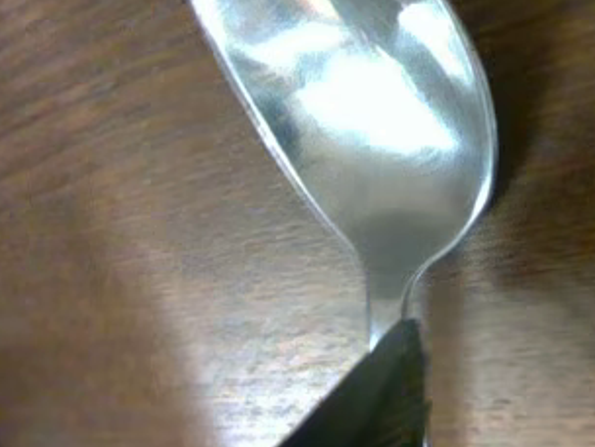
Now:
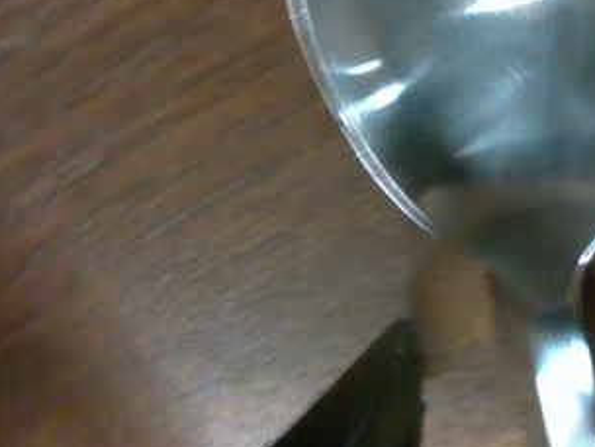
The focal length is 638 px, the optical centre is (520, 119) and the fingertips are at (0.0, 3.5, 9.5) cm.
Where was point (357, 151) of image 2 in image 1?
[260, 131]
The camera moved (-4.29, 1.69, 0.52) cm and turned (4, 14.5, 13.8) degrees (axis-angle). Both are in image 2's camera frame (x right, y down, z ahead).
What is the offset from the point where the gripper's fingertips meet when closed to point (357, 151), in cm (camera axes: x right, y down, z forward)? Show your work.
In image 1: (260, 131)
Lens distortion: small
Without the rotation = (260, 131) rotated by (-4, -14.5, -13.8) degrees = (62, 274)
Shift in x = 62 − 357 = -295 px
Pixels from centre = 62 − 520 = -458 px
Depth = (focal length × move right − pixels from centre × move ahead) / shift = (638 × (-4.29) − (-458) × 0.52) / (-295) = (-2737.02 − (-238.16)) / (-295) = -2498.86 / (-295) = 8.5 cm
Right of the camera = (x − centre x) × depth / focal length = (357 − 520) × 8.5 / 638 = -2.2 cm
Down from the camera = (y − centre y) × depth / focal length = (151 − 119) × 8.5 / 638 = 0.4 cm
Offset = (right, down, depth) − fingertips = (-2.2, 0.4, 8.5) − (0.0, 3.5, 9.5) = (-2.2, -3.1, -1.0) cm
Between the fingers? no
